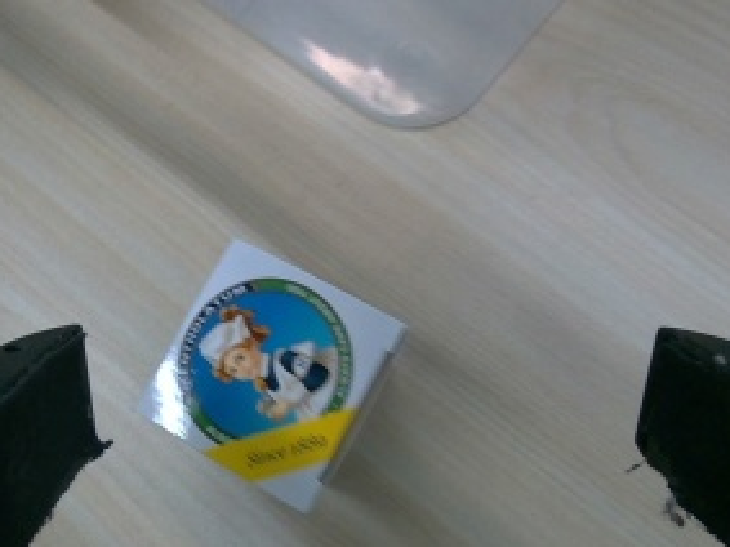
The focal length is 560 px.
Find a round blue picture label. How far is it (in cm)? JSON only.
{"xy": [266, 352], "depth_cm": 12.1}
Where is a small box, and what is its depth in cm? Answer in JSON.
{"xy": [264, 388], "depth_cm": 11.9}
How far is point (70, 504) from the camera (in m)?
0.18
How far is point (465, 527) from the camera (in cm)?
17.0
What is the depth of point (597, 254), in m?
0.18
